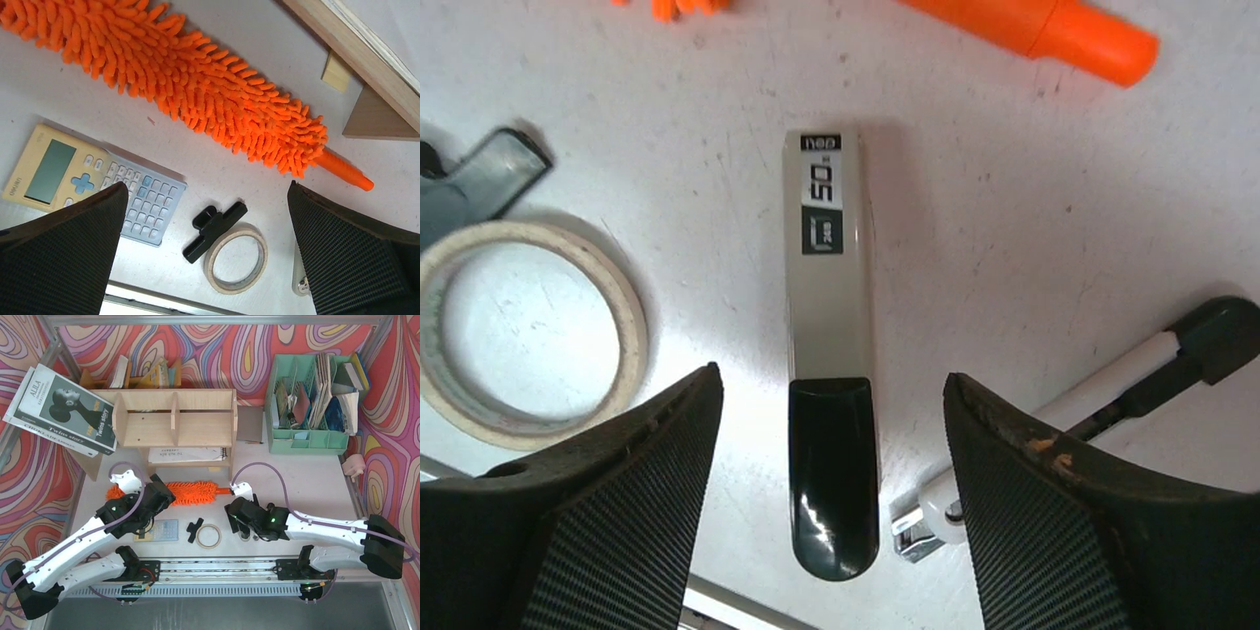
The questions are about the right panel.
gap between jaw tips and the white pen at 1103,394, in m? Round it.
0.12 m
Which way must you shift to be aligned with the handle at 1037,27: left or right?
Right
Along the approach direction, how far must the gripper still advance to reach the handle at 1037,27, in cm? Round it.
10 cm
